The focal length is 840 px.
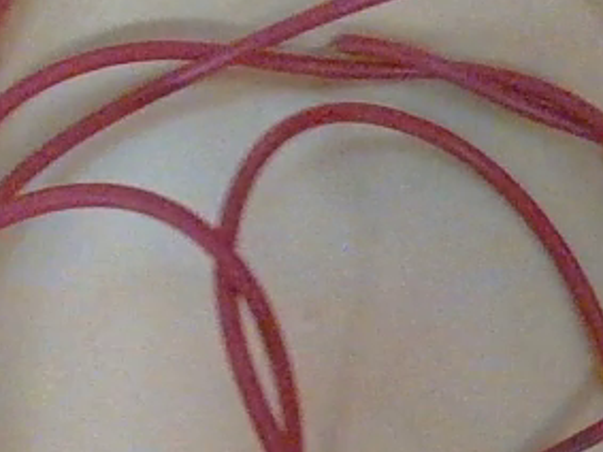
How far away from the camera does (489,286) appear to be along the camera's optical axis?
146 millimetres

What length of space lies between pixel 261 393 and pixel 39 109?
6.3 cm

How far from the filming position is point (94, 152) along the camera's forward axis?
0.146m

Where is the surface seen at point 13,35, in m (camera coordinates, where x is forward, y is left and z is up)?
(0.148, 0.051, 0.033)

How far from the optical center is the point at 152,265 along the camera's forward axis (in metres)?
0.144

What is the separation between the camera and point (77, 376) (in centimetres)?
13.9

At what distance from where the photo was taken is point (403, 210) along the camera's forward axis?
14.8 centimetres

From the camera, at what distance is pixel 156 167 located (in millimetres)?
147

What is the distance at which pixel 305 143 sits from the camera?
14.9cm

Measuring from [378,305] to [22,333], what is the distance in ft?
0.202

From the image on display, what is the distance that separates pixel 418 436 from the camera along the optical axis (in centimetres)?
14.1

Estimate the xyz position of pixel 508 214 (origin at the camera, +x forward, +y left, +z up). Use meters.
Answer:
(0.149, -0.036, 0.002)

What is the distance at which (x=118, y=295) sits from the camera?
14.2 centimetres

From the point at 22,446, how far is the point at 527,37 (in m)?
0.113

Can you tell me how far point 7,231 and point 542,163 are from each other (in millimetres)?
94

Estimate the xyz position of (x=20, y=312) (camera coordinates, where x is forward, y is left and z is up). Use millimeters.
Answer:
(141, 49, -15)

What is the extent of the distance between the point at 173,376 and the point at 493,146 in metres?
0.069
